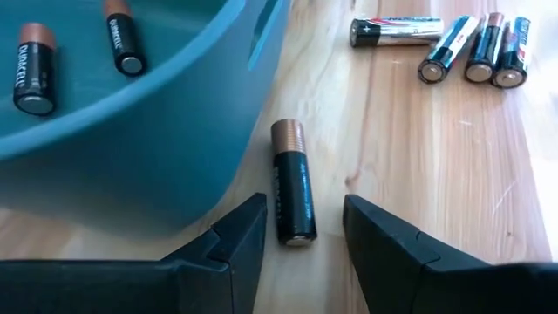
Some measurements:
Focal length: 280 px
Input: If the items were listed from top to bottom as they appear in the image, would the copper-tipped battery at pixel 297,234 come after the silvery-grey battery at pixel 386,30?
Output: yes
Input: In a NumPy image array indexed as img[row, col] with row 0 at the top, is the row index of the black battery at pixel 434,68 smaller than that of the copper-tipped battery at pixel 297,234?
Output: yes
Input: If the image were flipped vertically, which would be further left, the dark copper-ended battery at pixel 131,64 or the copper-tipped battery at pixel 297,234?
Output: the dark copper-ended battery
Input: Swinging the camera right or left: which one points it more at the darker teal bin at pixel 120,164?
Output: left
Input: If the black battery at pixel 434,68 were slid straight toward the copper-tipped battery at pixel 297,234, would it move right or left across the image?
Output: left
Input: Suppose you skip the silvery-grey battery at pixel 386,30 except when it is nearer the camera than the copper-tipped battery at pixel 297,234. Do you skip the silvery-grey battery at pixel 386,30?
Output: yes
